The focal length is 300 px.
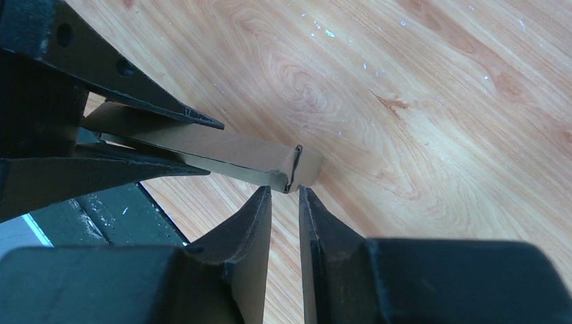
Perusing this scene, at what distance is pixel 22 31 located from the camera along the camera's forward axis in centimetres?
8.6

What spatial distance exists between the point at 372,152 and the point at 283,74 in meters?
0.094

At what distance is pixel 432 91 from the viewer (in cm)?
21.2

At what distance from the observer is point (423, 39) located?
0.213 m

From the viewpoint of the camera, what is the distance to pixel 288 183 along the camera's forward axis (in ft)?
0.502

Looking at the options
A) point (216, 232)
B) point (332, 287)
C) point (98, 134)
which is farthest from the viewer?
point (98, 134)

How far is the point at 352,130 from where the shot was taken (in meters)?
0.228

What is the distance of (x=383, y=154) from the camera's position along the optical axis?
22.2 centimetres

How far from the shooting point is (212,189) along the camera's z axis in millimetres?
259

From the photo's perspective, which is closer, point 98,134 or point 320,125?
point 98,134

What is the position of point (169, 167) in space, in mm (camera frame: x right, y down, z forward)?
(-63, 3, 160)

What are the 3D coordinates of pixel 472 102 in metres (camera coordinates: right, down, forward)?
(0.130, -0.042, 0.206)

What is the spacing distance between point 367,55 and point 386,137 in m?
0.063

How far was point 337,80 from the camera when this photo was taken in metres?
0.229

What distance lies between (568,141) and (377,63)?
13.3cm

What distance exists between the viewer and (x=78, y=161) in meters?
0.117

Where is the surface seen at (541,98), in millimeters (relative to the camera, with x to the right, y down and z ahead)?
(169, -42, 195)

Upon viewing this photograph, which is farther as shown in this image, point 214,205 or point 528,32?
point 214,205

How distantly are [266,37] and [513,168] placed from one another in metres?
0.205

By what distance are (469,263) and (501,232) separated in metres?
0.217

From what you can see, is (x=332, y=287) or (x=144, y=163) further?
(x=144, y=163)

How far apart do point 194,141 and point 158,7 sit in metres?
0.183

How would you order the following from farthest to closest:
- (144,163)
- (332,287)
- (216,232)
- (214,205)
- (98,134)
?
(214,205) → (98,134) → (144,163) → (216,232) → (332,287)
